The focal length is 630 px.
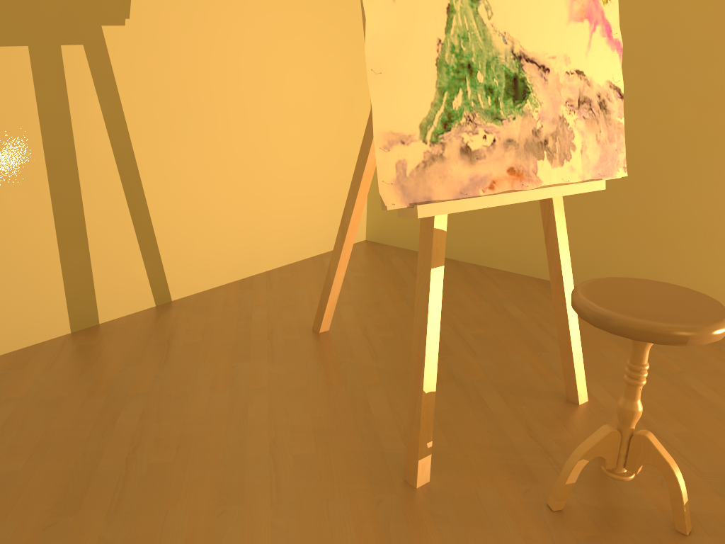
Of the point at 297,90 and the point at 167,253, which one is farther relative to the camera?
the point at 297,90

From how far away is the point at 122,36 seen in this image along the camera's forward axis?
7.94 feet

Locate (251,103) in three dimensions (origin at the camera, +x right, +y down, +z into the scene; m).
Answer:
(-0.53, -0.81, 3.02)

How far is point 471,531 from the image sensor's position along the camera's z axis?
149 centimetres

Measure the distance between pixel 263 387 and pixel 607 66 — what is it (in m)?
1.52

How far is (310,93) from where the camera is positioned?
334cm

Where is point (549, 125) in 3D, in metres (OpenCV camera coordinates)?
(0.53, -0.42, 1.78)

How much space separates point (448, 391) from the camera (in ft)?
7.06

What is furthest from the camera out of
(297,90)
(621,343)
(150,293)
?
(297,90)

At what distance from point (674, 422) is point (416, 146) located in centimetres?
128

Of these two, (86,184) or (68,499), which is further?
(86,184)

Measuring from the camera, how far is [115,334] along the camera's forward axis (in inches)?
98.5

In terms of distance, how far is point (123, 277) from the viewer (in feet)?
8.68

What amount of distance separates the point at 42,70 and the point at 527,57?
1654mm

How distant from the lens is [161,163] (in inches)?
106

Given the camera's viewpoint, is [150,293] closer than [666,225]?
Yes

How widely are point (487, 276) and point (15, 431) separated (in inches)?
92.3

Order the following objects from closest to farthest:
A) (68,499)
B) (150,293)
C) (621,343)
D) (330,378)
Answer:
(68,499), (330,378), (621,343), (150,293)

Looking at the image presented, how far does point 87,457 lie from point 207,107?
1662 mm

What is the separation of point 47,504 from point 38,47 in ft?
5.03

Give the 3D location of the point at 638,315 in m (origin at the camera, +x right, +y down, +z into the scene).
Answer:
(0.62, 0.10, 1.40)

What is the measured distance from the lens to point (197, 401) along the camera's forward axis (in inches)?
79.7

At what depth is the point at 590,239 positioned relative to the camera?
3.19 metres
